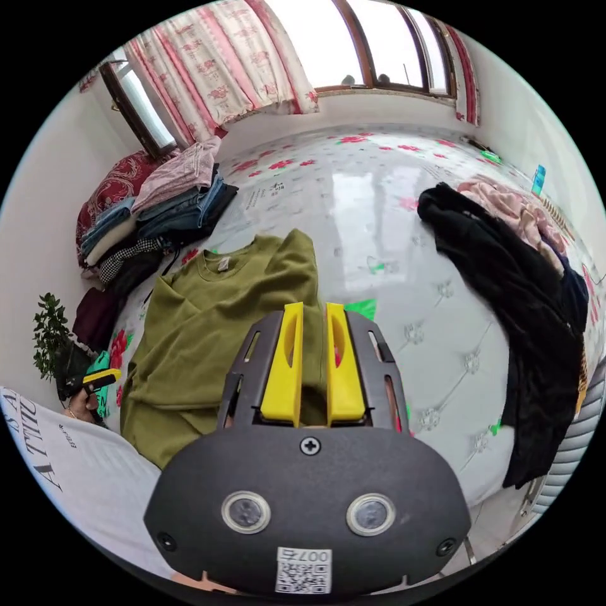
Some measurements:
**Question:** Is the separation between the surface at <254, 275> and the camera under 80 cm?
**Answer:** Yes

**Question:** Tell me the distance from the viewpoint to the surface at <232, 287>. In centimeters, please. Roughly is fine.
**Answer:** 53

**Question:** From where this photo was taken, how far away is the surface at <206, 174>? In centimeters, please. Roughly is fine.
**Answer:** 58

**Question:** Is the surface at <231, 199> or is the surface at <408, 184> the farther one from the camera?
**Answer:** surface at <231, 199>

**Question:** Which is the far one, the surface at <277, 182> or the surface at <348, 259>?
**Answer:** surface at <277, 182>

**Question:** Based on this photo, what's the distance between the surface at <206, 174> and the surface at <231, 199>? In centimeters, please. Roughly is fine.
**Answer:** 36

